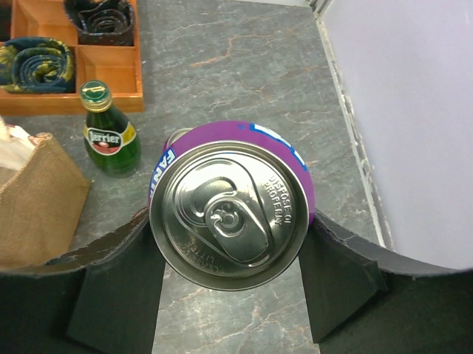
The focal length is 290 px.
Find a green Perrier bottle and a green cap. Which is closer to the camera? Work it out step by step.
Green Perrier bottle: pixel (111, 136), depth: about 31.5 cm
Green cap: pixel (96, 96), depth: about 26.5 cm
Comparison: 26.5 < 31.5
Answer: green cap
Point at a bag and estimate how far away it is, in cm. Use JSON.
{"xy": [43, 195], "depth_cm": 28.1}
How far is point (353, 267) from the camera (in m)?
0.08
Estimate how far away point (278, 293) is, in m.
0.43
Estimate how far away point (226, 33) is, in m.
0.56
